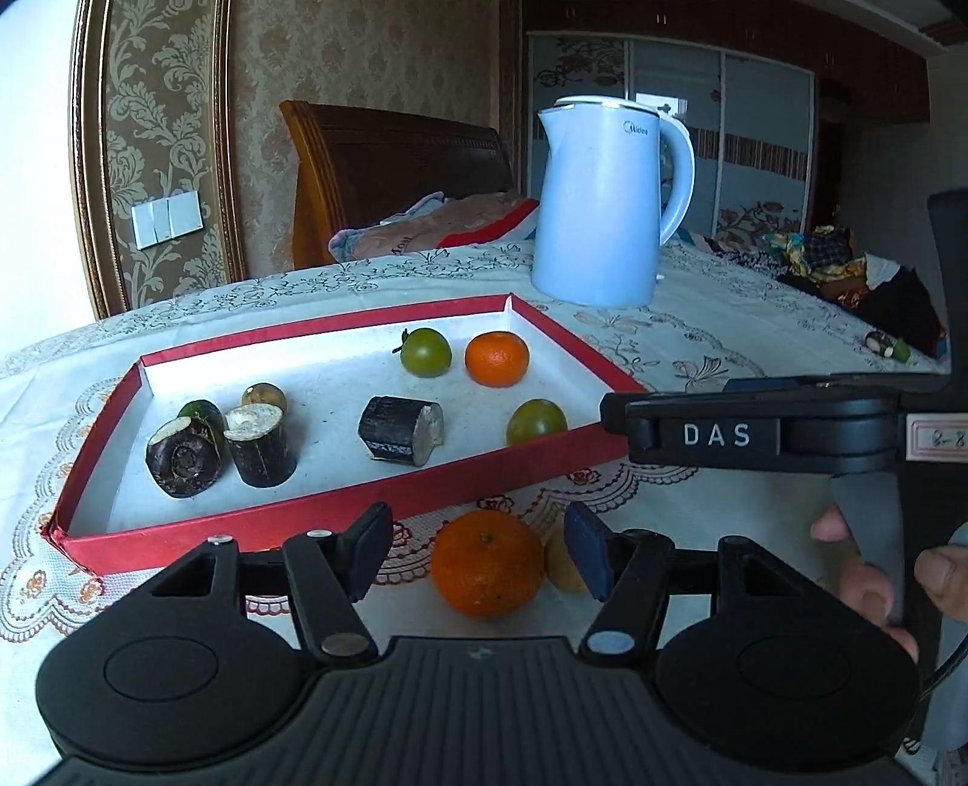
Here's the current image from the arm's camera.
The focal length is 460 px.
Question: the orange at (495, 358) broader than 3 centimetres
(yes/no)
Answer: Yes.

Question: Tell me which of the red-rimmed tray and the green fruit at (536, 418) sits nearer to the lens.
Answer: The green fruit.

